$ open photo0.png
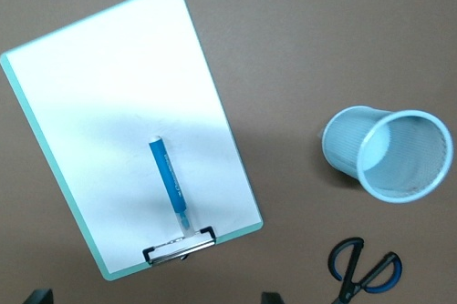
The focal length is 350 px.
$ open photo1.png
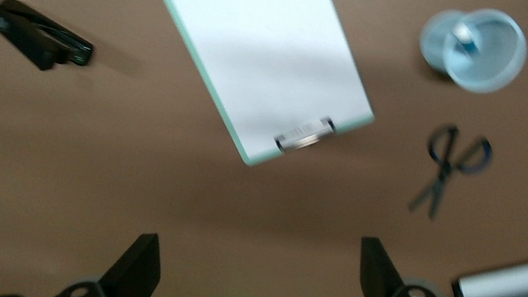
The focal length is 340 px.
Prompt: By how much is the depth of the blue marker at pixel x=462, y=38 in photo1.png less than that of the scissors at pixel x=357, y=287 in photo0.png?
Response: 0.084 meters

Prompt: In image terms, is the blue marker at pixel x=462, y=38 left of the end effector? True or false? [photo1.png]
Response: false

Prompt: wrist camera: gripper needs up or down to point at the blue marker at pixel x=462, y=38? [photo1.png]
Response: up

